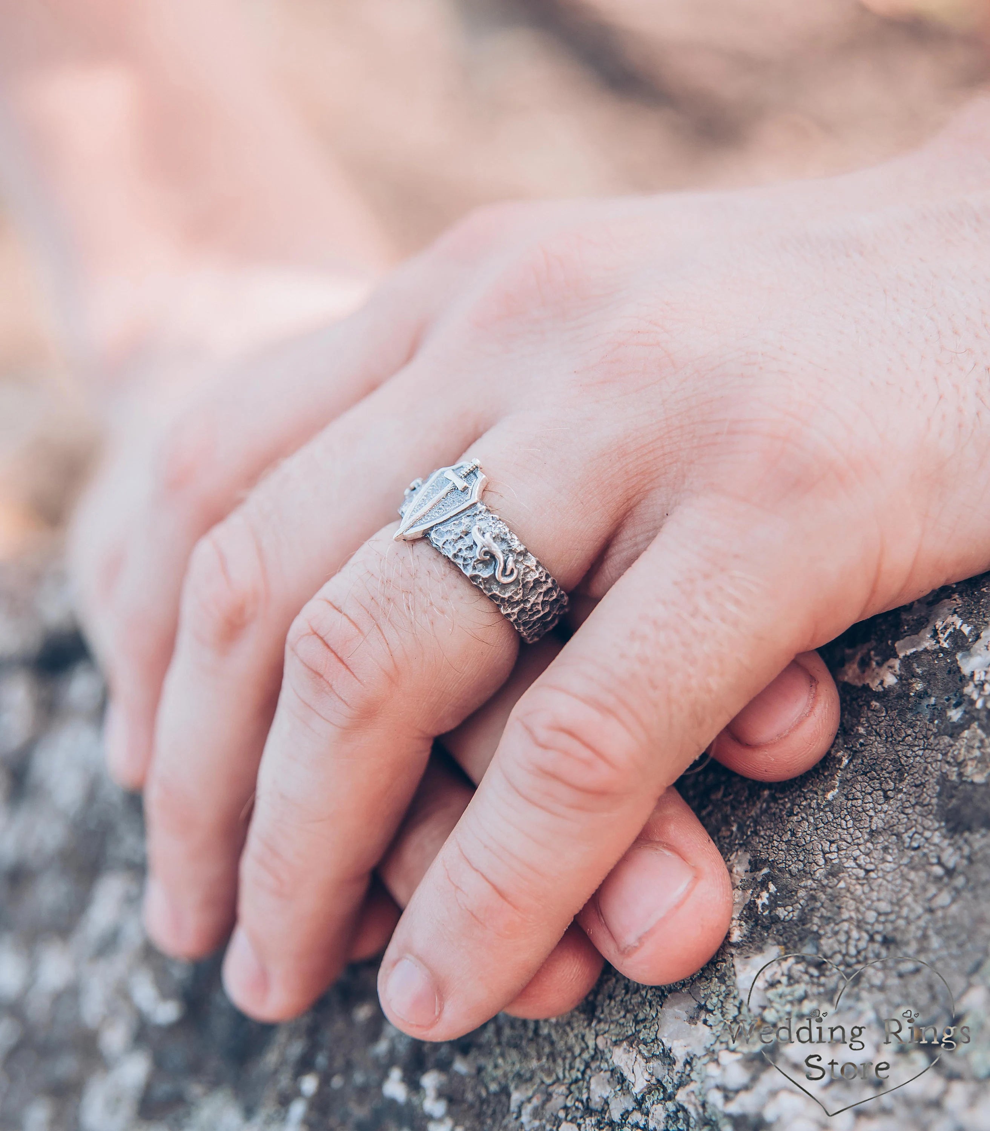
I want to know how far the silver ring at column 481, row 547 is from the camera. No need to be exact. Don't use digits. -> one hundred twelve millimetres
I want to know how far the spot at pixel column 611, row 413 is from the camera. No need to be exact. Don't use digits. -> one hundred fifteen millimetres
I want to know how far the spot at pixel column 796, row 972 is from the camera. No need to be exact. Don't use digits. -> ninety-nine millimetres
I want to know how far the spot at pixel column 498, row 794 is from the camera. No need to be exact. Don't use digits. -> one hundred five millimetres
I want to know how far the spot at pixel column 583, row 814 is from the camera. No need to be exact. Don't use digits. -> one hundred millimetres
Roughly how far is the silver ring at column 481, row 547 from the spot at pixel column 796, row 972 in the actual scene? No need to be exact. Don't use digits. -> fifty-one millimetres
